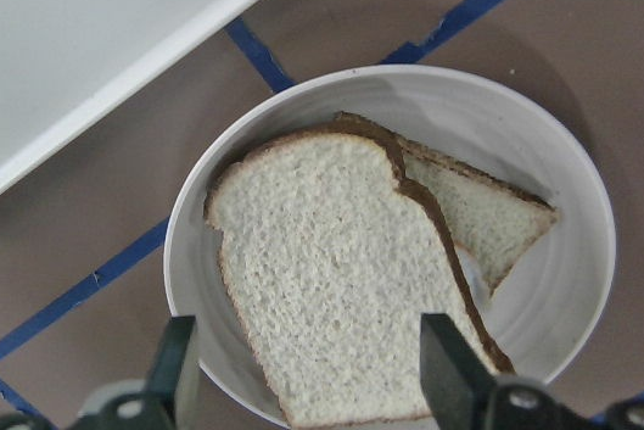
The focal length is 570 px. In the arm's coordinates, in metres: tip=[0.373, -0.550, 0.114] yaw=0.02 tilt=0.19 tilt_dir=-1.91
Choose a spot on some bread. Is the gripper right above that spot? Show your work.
Bread: pixel (337, 253)
Spot straight below the gripper: (306, 218)
Gap right in the image ≈ 0.013 m
Gap up in the image ≈ -0.014 m
Image right, in the arm's axes = (cos(yaw), sin(yaw)) = (cos(0.02), sin(0.02)) = (1.000, 0.020)
Image up, in the arm's axes = (-sin(yaw), cos(yaw)) = (-0.020, 1.000)
Move = gap right · image right + gap up · image up = 0.013 · (1.000, 0.020) + (-0.014) · (-0.020, 1.000) = (0.013, -0.014) m
Target = tip + move = (0.373, -0.550) + (0.013, -0.014) = (0.386, -0.564) m
Length of the move = √(0.013² + (-0.014)²) = 0.019 m
Lined up (within 0.02 m)? 0.019 < 0.02, so yes
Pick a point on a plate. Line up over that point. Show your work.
Plate: pixel (543, 313)
Spot straight below the gripper: (306, 218)
Gap right in the image ≈ 0.112 m
Gap up in the image ≈ -0.058 m
Image right, in the arm's axes = (cos(yaw), sin(yaw)) = (cos(0.02), sin(0.02)) = (1.000, 0.020)
Image up, in the arm's axes = (-sin(yaw), cos(yaw)) = (-0.020, 1.000)
Move = gap right · image right + gap up · image up = 0.112 · (1.000, 0.020) + (-0.058) · (-0.020, 1.000) = (0.113, -0.056) m
Target = tip + move = (0.373, -0.550) + (0.113, -0.056) = (0.486, -0.606) m
Length of the move = √(0.113² + (-0.056)²) = 0.126 m
Lined up before moving (within 0.02 m)? 0.126 ≥ 0.02, so no
